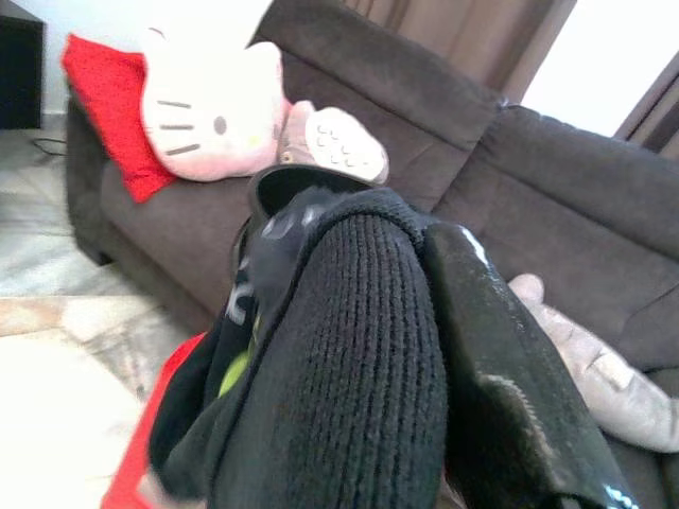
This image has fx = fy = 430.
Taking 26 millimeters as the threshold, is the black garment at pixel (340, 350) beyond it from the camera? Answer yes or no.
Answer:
Yes
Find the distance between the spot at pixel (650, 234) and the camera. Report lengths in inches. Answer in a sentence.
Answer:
The spot at pixel (650, 234) lies at roughly 40.0 inches from the camera.
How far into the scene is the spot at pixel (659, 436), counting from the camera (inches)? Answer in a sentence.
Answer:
Measured from the camera, the spot at pixel (659, 436) is 30.1 inches away.
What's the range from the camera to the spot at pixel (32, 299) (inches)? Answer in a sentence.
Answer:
Along the camera's viewing axis, the spot at pixel (32, 299) is 42.5 inches out.
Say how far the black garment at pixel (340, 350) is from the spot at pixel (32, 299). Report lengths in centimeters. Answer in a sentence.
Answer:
As the crow flies, the black garment at pixel (340, 350) to the spot at pixel (32, 299) is 128.3 centimeters.
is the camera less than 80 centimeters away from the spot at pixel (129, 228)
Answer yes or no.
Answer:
No
